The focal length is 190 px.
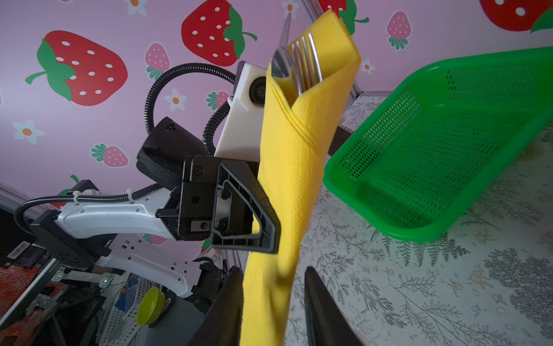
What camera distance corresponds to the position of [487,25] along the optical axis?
37.1 centimetres

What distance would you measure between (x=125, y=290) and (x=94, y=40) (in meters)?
0.873

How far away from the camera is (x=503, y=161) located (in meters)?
0.254

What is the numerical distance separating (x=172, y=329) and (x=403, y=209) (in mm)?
764

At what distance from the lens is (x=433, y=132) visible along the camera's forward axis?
0.445 metres

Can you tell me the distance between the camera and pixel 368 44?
23.79 inches

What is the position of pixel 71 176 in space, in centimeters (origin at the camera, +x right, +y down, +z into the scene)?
(-60.7, 2.2, 58.1)

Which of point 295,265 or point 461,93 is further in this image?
point 461,93

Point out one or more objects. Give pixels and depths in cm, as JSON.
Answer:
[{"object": "worktop", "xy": [419, 285], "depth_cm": 30.9}, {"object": "paper napkin", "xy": [290, 167], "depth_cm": 9.3}, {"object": "utensils", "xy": [299, 65], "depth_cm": 9.4}]

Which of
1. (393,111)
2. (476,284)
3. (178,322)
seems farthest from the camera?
(178,322)

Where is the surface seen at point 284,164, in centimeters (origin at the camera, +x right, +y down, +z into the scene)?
(0.6, -0.2, 9.6)

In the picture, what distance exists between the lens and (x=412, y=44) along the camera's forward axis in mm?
504

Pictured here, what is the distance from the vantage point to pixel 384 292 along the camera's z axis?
0.332 metres

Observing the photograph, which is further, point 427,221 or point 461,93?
point 461,93

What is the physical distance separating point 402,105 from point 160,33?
674 millimetres

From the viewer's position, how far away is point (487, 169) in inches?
10.19

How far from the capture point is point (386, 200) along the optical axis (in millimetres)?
422

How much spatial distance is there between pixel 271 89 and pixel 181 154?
15.3 cm
